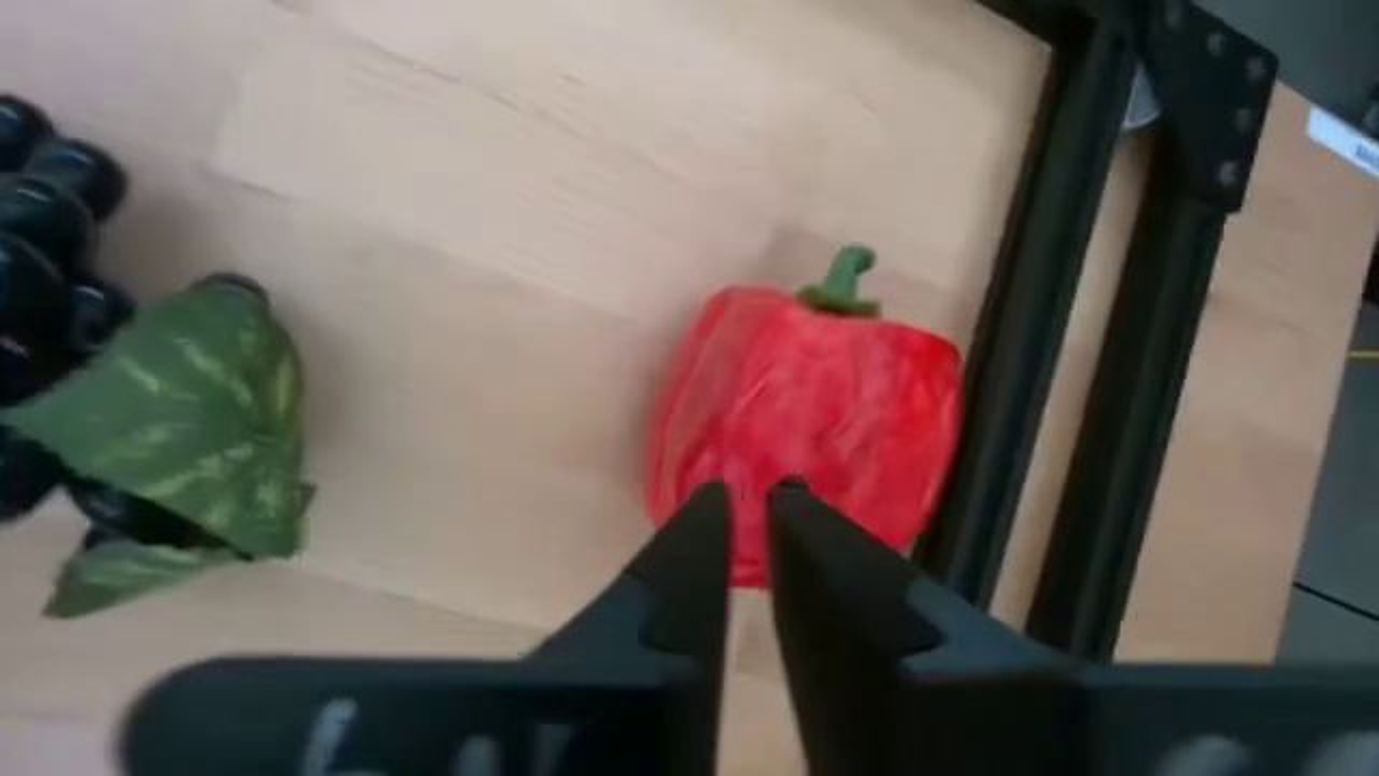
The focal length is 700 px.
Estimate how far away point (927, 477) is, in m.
0.174
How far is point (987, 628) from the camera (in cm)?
6.1
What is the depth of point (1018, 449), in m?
0.226
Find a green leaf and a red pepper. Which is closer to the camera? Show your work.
Green leaf: pixel (121, 570), depth ~ 13.3 cm
Red pepper: pixel (815, 389), depth ~ 16.5 cm
Compare the depths: 13.3 < 16.5
Closer: green leaf
